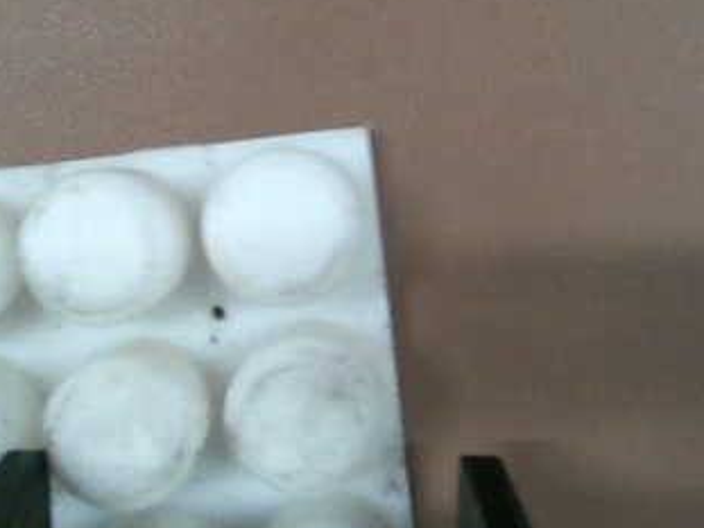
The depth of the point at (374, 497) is seventeen centimetres.
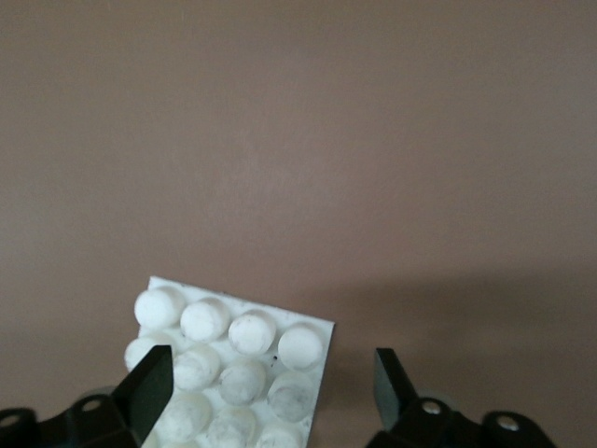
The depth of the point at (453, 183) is twenty-two centimetres.
